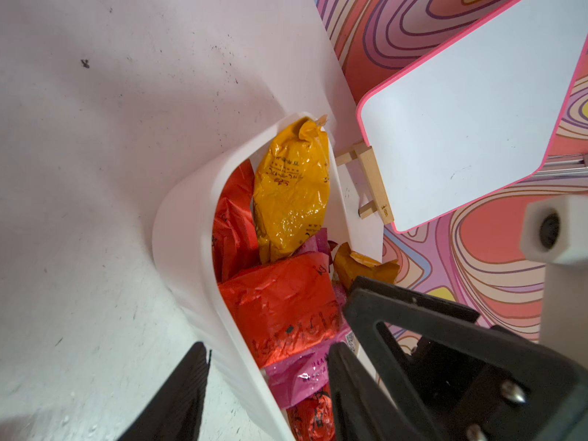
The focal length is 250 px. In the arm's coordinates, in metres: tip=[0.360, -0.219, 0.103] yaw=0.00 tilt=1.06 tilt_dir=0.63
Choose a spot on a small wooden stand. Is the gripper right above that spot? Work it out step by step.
Small wooden stand: pixel (360, 152)
Going straight down, the gripper lands at: (143, 315)
Gap right in the image ≈ 0.278 m
Gap up in the image ≈ 0.155 m
Image right, in the arm's axes = (cos(yaw), sin(yaw)) = (cos(0.00), sin(0.00)) = (1.000, 0.000)
Image up, in the arm's axes = (-sin(yaw), cos(yaw)) = (0.000, 1.000)
Move = gap right * image right + gap up * image up = 0.278 * (1.000, 0.000) + 0.155 * (0.000, 1.000) = (0.278, 0.155) m
New position = tip + move = (0.360, -0.219) + (0.278, 0.155) = (0.638, -0.064) m
Distance to move = sqrt(0.278^2 + 0.155^2) = 0.318 m
Lined up (within 0.02 m)? 0.318 >= 0.02, so no
